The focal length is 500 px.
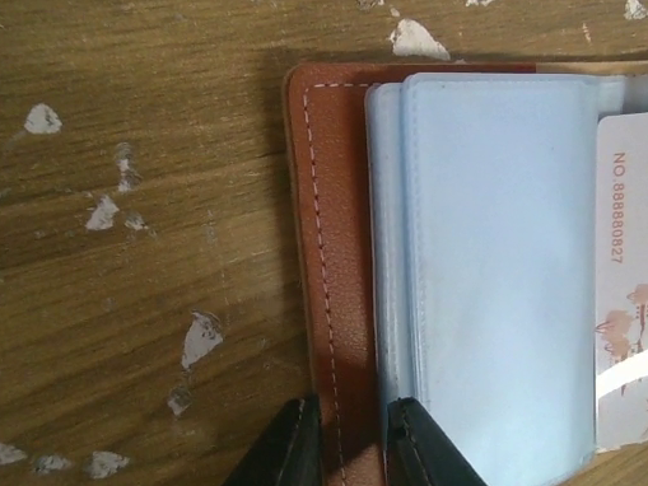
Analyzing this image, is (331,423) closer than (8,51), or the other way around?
(8,51)

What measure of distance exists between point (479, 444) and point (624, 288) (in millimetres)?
53

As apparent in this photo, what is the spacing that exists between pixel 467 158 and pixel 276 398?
58 mm

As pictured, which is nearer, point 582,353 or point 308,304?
point 308,304

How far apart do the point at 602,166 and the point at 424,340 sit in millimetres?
60

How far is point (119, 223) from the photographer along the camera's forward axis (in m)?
0.08

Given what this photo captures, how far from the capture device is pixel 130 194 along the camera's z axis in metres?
0.08

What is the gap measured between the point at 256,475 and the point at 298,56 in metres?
0.07

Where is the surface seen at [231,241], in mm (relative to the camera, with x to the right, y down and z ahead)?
(-16, 0, 88)

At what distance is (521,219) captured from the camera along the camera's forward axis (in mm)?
102

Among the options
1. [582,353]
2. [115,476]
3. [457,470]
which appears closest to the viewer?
[457,470]

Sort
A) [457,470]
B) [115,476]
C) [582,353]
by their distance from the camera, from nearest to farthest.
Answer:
1. [457,470]
2. [115,476]
3. [582,353]

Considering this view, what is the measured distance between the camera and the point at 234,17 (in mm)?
85

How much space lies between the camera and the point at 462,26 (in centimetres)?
10.3

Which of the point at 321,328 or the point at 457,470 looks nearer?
the point at 457,470

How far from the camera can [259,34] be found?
0.285 ft

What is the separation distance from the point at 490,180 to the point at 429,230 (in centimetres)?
1.7

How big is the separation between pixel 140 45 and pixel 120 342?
0.157 ft

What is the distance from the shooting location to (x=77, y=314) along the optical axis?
0.08 metres

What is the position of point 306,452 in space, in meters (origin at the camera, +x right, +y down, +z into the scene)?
(-0.003, 0.034, 0.081)

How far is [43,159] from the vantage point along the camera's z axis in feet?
0.25

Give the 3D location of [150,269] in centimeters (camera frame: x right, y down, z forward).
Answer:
(-2.9, 0.4, 8.4)

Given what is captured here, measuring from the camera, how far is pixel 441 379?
3.89 inches
